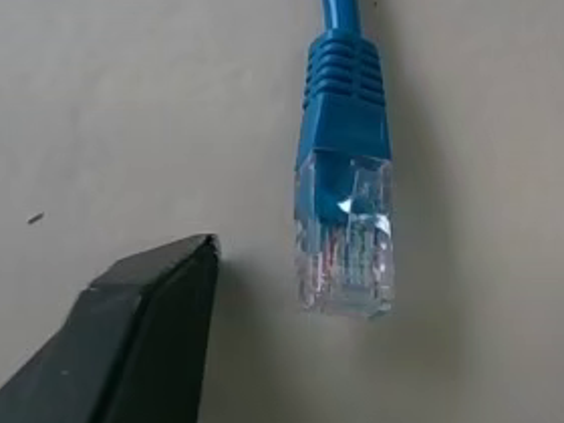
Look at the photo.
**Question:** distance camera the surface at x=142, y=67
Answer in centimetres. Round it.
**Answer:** 11 centimetres from the camera.

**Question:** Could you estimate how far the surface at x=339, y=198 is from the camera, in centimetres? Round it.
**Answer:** Depth: 10 centimetres.

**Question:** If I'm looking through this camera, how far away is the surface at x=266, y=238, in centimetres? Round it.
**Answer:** It's 11 centimetres away.

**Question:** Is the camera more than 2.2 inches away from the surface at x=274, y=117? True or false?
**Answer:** True.

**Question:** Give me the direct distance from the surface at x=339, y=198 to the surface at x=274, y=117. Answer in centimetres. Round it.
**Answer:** I'd say 2 centimetres.

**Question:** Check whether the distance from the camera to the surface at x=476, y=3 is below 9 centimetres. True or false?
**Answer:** False.

